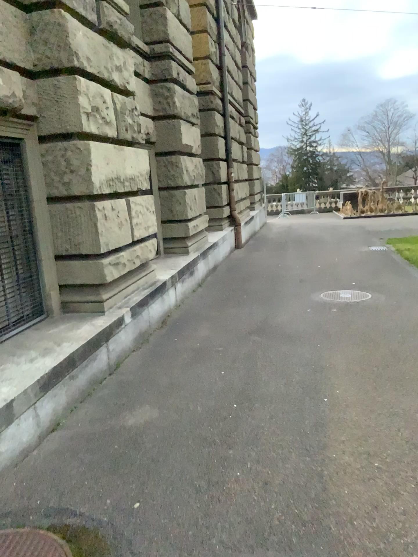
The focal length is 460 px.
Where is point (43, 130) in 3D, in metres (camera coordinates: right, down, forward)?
(-1.37, -1.18, 3.87)

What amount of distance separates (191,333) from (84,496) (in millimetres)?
2635

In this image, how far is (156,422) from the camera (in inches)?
119

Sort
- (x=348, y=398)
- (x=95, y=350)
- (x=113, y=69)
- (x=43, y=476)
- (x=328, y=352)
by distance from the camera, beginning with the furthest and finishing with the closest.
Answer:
(x=113, y=69), (x=328, y=352), (x=95, y=350), (x=348, y=398), (x=43, y=476)

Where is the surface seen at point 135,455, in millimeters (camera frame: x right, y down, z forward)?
(-420, 1047, 2660)

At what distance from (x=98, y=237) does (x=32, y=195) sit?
642mm

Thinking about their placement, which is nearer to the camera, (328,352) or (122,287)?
(328,352)

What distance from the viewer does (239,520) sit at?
6.96 feet

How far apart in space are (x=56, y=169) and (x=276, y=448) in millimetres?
2878

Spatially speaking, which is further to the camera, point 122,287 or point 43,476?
point 122,287

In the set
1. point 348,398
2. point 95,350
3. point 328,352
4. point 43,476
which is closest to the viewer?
point 43,476

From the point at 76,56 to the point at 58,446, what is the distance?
3052mm

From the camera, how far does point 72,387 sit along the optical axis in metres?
3.26

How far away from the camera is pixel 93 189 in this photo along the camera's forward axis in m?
4.16

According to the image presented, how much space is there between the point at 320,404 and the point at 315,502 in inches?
40.8

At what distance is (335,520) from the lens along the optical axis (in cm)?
209

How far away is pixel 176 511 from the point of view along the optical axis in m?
2.18

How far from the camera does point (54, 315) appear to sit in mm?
4125

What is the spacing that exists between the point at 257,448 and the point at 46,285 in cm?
238

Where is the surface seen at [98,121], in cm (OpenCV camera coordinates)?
(-99, -136, 419)

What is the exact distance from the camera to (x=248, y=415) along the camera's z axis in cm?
309

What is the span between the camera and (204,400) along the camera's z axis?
3.33 m
